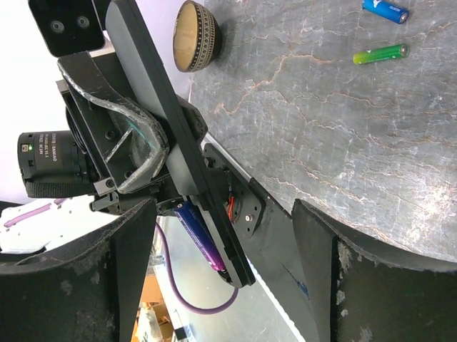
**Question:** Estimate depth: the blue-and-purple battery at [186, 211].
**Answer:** 5.9 inches.

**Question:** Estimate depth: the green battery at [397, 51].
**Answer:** 8.7 inches.

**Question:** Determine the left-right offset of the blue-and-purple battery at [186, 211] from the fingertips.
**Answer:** 0.8 inches left.

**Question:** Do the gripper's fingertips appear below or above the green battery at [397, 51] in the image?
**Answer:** Below.

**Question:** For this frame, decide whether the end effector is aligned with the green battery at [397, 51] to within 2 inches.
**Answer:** Nope.

